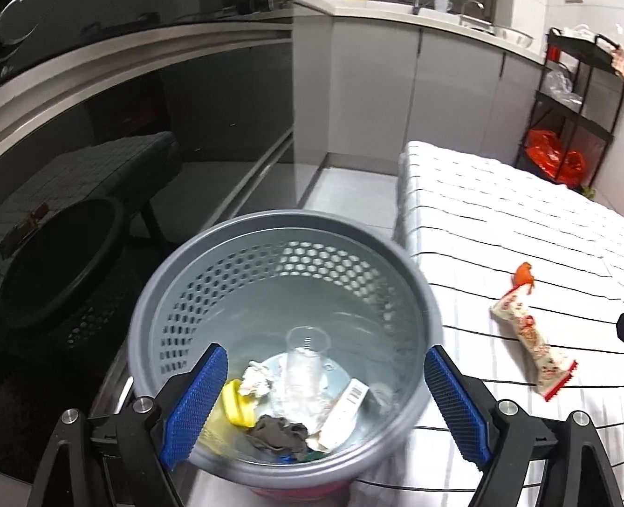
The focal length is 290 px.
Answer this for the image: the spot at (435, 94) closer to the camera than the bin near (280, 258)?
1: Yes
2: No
2: No

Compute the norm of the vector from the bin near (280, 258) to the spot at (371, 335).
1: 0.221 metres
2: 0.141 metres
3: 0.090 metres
2: 0.141 metres

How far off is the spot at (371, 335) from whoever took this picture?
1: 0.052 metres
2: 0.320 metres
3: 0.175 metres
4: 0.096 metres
2: 0.320 metres

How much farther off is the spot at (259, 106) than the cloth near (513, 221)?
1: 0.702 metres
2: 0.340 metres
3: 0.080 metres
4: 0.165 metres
4: 0.165 metres

